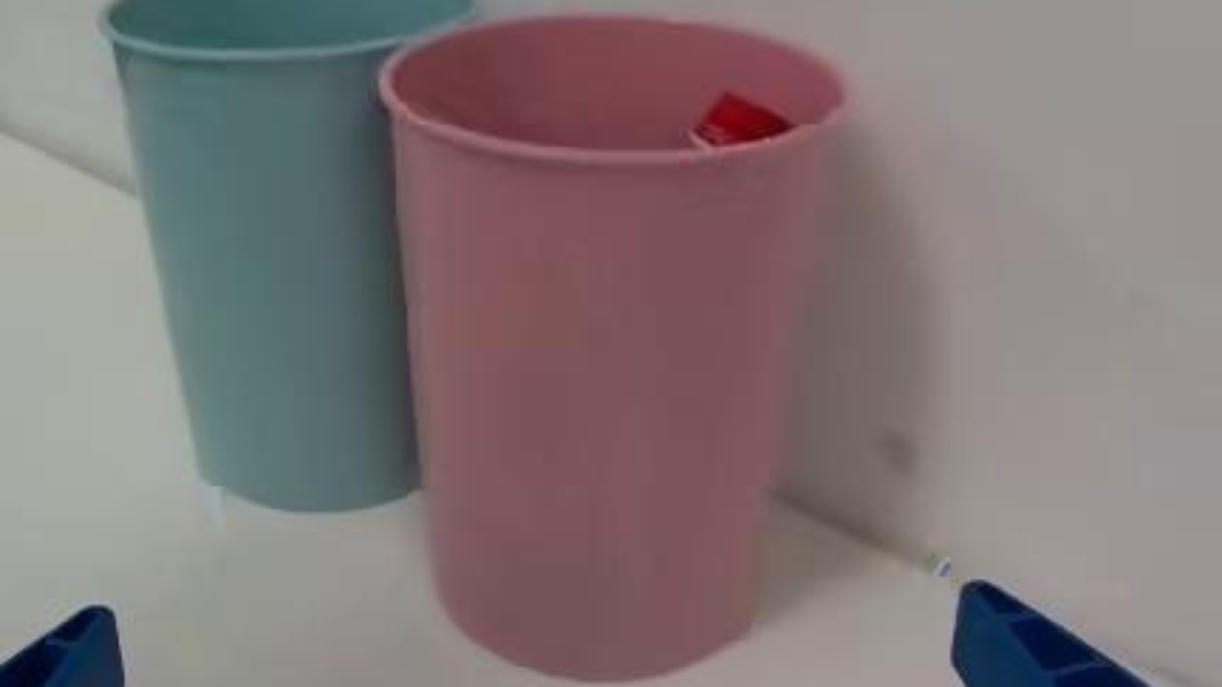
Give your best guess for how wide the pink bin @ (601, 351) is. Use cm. 13.9 cm
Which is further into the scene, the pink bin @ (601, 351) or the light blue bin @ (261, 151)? The light blue bin
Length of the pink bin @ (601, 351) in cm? 26.5 cm
